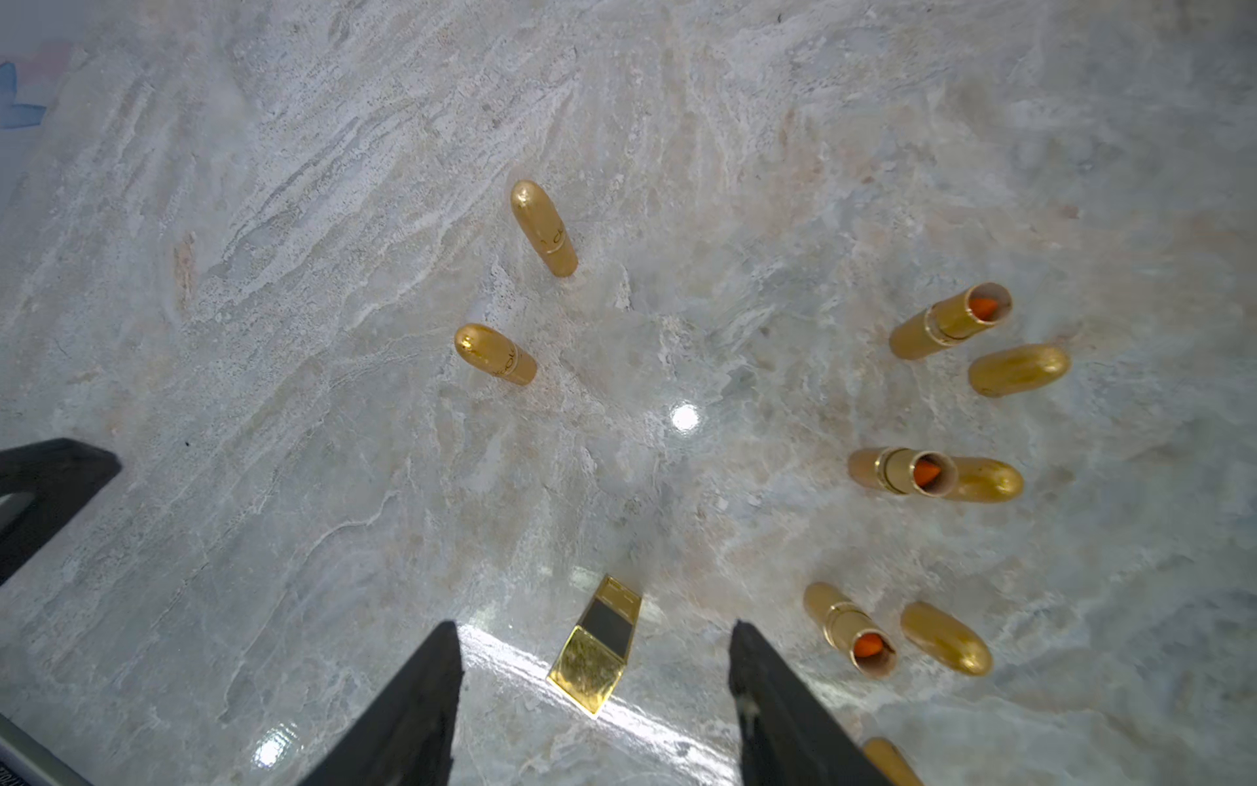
> How far is the opened lipsticks near x=948, y=319 to the loose cap near x=1019, y=369? Answer in m.
0.043
> please estimate depth for the loose cap
Answer in m.
0.191
> the opened lipsticks, width
Answer in m.
0.019
